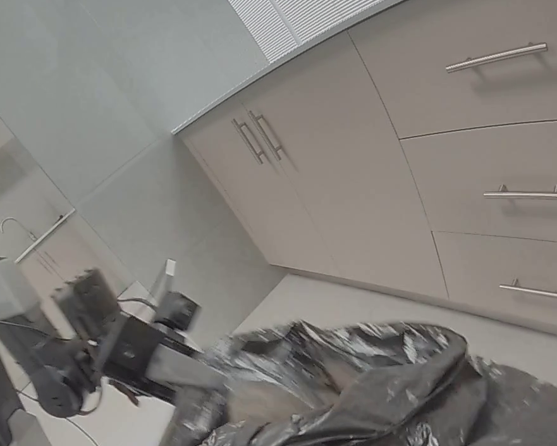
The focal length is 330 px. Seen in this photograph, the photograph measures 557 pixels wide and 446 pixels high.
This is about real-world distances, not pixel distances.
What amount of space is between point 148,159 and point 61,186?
31.8cm

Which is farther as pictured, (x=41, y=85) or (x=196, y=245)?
(x=196, y=245)

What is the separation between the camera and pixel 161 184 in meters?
1.134

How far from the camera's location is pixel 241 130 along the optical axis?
2.966ft

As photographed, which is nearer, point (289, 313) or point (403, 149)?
point (403, 149)

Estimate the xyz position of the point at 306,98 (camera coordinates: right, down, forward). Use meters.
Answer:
(0.065, -0.269, 0.714)

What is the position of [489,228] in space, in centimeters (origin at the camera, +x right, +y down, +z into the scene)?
(41.7, -0.1, 61.1)

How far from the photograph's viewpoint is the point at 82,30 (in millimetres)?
939

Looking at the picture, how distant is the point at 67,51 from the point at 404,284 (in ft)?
4.214

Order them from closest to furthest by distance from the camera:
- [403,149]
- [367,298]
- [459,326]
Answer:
[403,149]
[459,326]
[367,298]

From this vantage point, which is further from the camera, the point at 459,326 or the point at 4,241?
the point at 4,241

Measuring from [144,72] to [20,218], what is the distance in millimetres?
2024

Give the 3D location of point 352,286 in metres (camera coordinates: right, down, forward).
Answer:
(0.280, 0.230, 1.217)

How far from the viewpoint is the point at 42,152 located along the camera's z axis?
87.7 centimetres

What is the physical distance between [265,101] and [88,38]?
713 millimetres

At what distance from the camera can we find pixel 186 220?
1.196 meters

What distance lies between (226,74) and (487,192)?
1.083 metres

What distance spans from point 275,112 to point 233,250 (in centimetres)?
66.9

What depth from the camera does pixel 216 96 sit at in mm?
1265

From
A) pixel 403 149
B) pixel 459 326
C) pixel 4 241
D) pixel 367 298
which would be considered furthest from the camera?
pixel 4 241

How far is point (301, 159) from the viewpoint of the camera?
0.858 metres

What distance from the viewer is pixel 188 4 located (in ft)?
3.869

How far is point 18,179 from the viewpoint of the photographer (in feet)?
7.221
